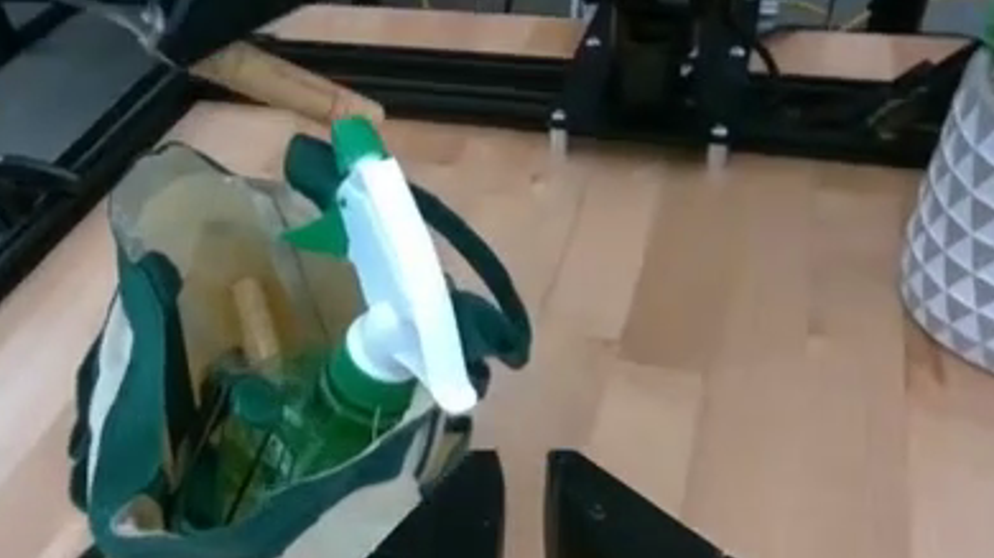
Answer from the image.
The alignment correction needed for the wooden tool handle located at <243, 67> in the end effector's frame is 7.5 cm to the left and 4.8 cm up.
The distance from the camera to the wooden tool handle located at <243, 67> comes out to 26.9 cm.
